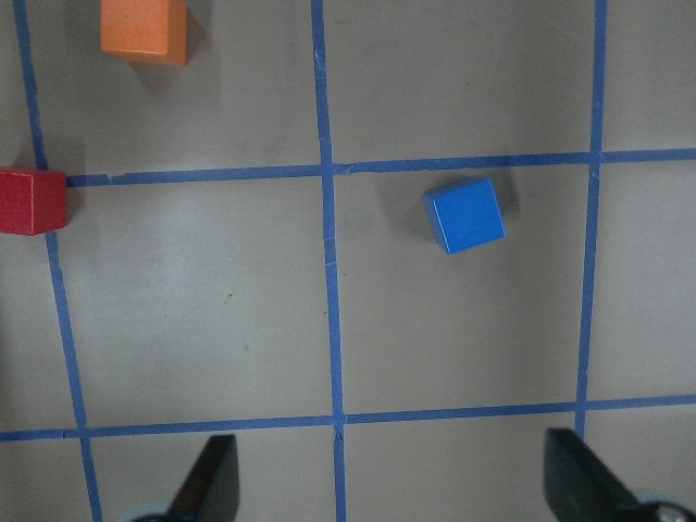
**Current distance from fingertips to the red block at pixel (x=33, y=195)?**
Something like 36.2 cm.

